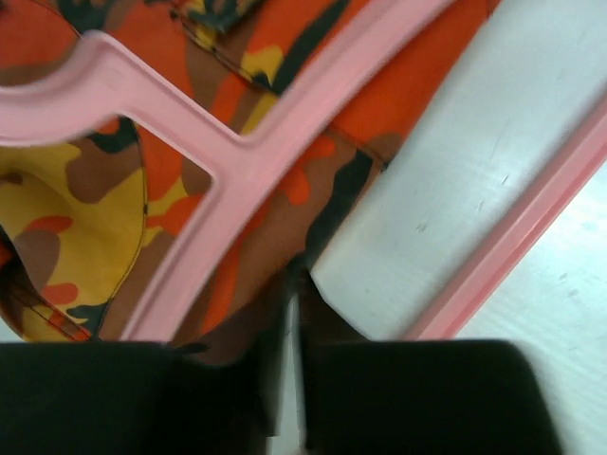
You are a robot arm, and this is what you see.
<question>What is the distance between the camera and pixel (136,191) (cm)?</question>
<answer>20.7 cm</answer>
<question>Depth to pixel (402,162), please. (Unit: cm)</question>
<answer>17.5 cm</answer>
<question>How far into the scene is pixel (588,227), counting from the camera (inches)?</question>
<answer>5.8 in</answer>
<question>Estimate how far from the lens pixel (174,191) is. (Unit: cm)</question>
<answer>19.8 cm</answer>
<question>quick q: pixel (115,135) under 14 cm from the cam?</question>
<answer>no</answer>
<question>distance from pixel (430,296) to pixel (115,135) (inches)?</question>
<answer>7.4 in</answer>
